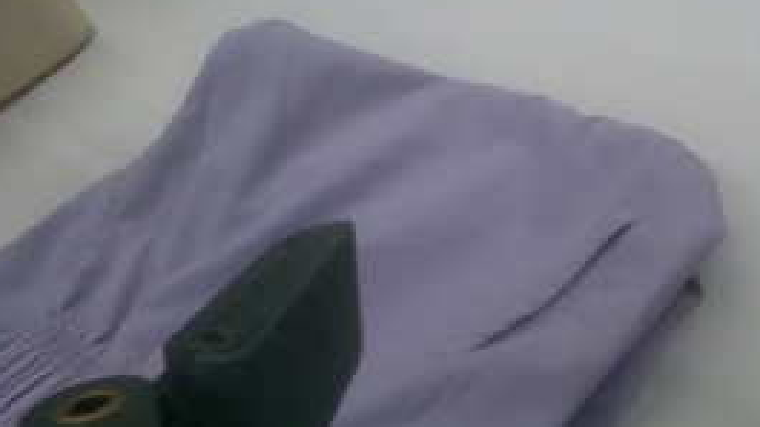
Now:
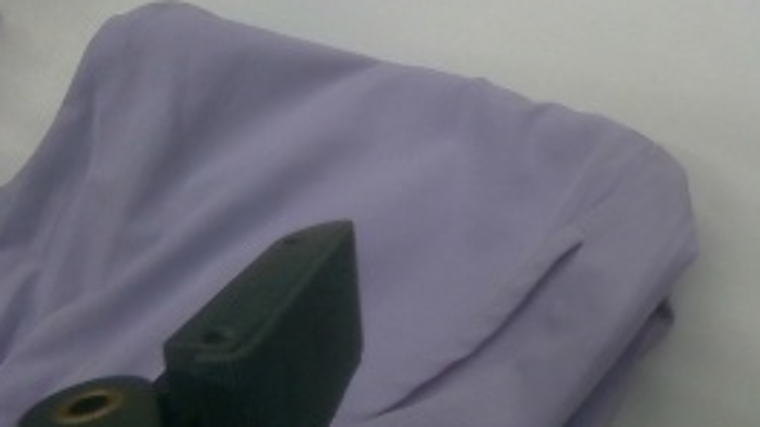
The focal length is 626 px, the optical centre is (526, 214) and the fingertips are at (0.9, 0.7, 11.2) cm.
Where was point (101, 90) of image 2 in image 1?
[218, 90]
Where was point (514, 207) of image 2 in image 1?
[570, 198]
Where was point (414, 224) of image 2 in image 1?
[483, 209]
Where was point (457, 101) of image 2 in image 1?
[520, 112]
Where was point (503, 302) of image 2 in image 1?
[565, 269]
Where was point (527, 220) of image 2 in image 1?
[583, 206]
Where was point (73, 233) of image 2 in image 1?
[187, 208]
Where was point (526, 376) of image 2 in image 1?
[585, 325]
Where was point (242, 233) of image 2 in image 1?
[333, 213]
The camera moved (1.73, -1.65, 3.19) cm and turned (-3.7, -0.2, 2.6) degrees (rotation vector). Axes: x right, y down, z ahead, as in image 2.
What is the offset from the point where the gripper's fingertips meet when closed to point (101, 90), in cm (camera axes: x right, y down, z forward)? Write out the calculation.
Same point in image 1: (218, 90)
Lens distortion: small
Without the rotation = (218, 90) rotated by (3.7, 0.2, -2.6) degrees = (210, 62)
Shift in x = 210 - 101 = 109 px
Pixels from centre = 210 - 526 = -316 px
Depth = (focal length · move right - pixels from centre · move ahead) / shift = (626 · 1.73 - (-316) · 3.19) / 109 = (1082.98 - (-1008.04)) / 109 = 2091.02 / 109 = 19.2 cm
Right of the camera ≈ -13.2 cm
Down from the camera ≈ -3.9 cm
Offset = (right, down, depth) - fingertips = (-13.2, -3.9, 19.2) - (0.9, 0.7, 11.2) = (-14.1, -4.6, 8.0) cm
Would closing now pinch that exact spot? no
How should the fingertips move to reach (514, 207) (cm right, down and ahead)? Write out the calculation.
Same point in image 1: (570, 198)
Lens distortion: small
Without the rotation = (570, 198) rotated by (3.7, 0.2, -2.6) degrees = (571, 155)
Shift in x = 571 - 514 = 57 px
Pixels from centre = 571 - 526 = 45 px
Depth = (focal length · move right - pixels from centre · move ahead) / shift = (626 · 1.73 - 45 · 3.19) / 57 = (1082.98 - 143.55) / 57 = 939.43 / 57 = 16.5 cm
Right of the camera = (x - centre x) · depth / focal length = (514 - 526) · 16.5 / 626 = -0.3 cm
Down from the camera = (y - centre y) · depth / focal length = (207 - 214) · 16.5 / 626 = -0.2 cm
Offset = (right, down, depth) - fingertips = (-0.3, -0.2, 16.5) - (0.9, 0.7, 11.2) = (-1.2, -0.9, 5.3) cm
Would closing now pinch that exact spot? no
